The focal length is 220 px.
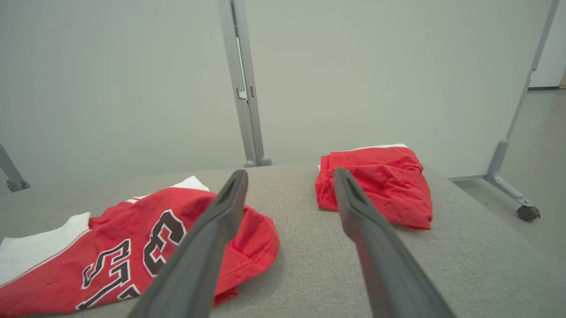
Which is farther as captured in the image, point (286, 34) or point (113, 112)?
point (113, 112)

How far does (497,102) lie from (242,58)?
2.881ft

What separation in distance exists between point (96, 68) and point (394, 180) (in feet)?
2.845

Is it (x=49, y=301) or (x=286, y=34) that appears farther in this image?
(x=286, y=34)

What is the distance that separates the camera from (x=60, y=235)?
313 mm

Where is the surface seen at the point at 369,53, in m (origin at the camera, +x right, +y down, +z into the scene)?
(0.264, -0.317, 0.664)

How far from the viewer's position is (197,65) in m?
0.657

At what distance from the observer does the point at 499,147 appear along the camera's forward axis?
31.40 inches

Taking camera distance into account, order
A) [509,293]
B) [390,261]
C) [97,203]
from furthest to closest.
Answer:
[97,203]
[509,293]
[390,261]

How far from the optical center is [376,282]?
6.2 centimetres

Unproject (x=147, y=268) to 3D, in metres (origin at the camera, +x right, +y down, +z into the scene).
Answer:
(-0.152, 0.124, 0.239)

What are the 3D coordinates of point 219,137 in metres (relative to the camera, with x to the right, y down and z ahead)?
(-0.223, -0.069, 0.760)

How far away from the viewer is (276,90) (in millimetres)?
706

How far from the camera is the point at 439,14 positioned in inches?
24.39

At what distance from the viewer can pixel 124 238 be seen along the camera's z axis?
260 mm

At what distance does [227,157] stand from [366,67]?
55.2cm

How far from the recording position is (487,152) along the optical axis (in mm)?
818

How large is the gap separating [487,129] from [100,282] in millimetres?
1119

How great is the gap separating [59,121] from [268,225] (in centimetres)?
92.3

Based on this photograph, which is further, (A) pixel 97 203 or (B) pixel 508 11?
(B) pixel 508 11

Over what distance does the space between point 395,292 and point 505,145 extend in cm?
107.8

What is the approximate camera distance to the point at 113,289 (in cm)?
22.1

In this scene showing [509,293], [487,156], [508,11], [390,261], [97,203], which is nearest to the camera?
[390,261]
